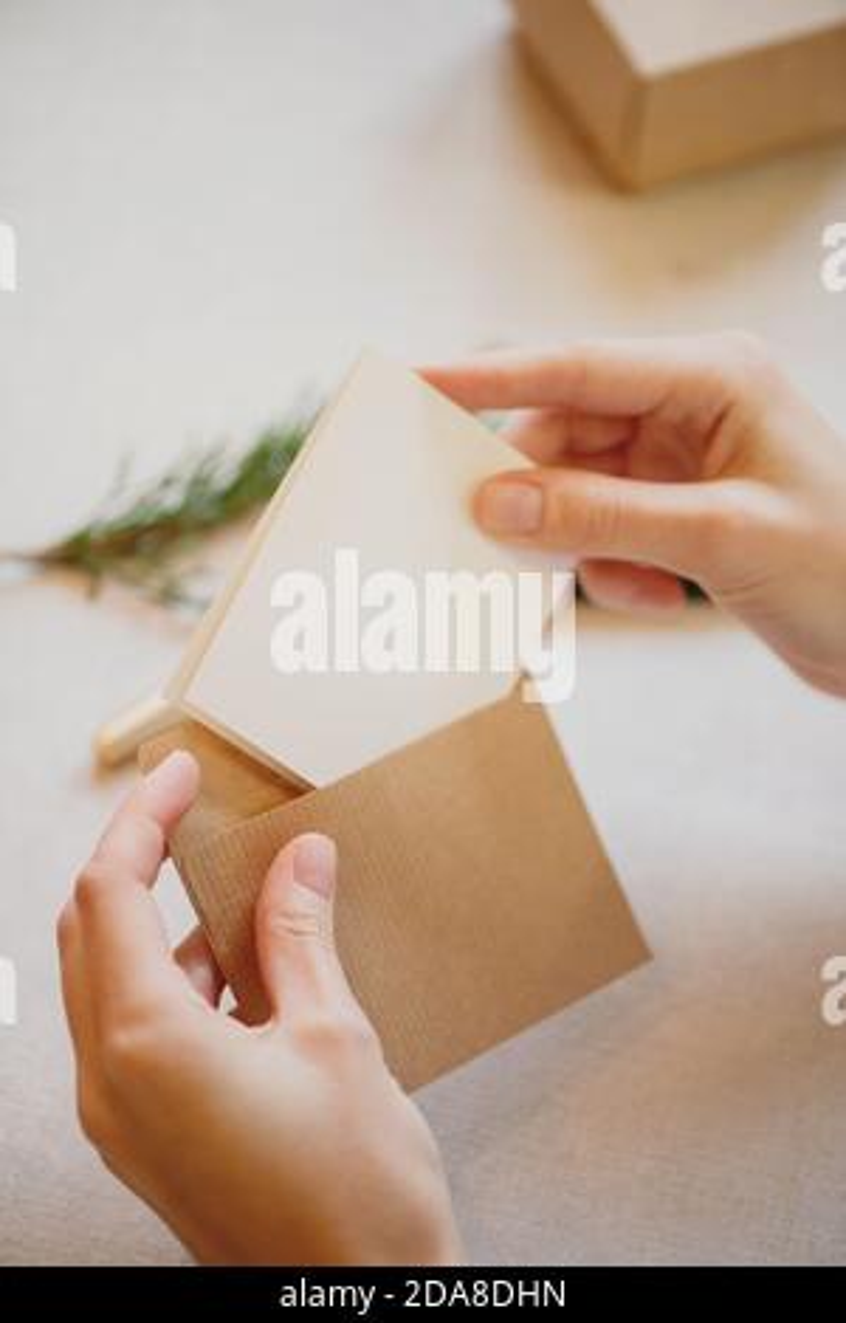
1. The kraft paper envelope near column 424, row 878 width?
3.8 inches
2. Depth to the kraft paper envelope near column 424, row 878, please.
21.1 inches
3. Check whether the blank cream card measures more than 4.3 inches from side to side.
Nope
